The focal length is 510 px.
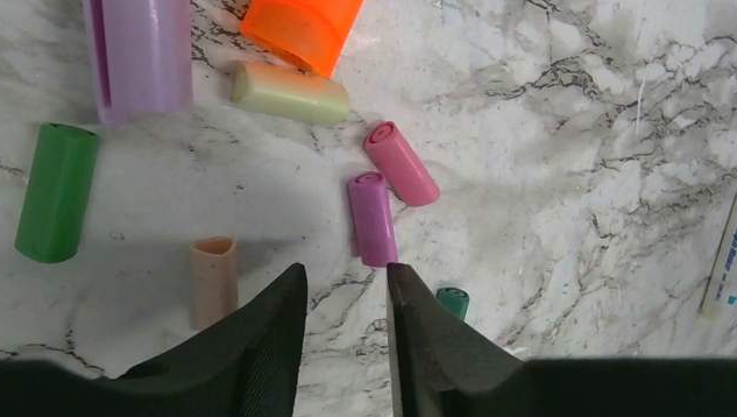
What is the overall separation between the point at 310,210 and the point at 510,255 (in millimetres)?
103

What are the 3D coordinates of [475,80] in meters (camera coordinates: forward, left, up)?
(0.181, -0.038, 0.046)

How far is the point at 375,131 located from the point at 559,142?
9.6cm

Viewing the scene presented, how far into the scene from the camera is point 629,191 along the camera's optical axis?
259 millimetres

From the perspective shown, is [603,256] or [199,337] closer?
[199,337]

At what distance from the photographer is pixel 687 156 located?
28.1 cm

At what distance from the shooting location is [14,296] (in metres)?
0.12

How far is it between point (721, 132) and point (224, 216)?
294mm

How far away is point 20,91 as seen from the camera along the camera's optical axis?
111 mm

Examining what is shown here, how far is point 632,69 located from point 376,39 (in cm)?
14.0

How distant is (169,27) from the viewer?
0.11 metres

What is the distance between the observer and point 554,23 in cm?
19.3

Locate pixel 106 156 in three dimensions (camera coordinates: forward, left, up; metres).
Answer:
(0.124, 0.064, 0.013)

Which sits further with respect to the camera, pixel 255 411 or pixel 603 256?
pixel 603 256

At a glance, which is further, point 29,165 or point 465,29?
point 465,29

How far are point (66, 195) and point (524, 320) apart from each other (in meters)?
0.20

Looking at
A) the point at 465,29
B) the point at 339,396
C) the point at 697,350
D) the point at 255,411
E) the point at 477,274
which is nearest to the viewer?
the point at 255,411

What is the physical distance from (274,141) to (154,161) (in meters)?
0.03

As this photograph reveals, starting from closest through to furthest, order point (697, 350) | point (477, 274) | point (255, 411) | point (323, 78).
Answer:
point (255, 411) < point (323, 78) < point (477, 274) < point (697, 350)

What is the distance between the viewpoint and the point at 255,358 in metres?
0.08

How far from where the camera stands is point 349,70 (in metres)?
0.15

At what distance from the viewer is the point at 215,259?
0.14 meters

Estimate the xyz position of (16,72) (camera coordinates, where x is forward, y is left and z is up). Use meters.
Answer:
(0.110, 0.077, 0.030)
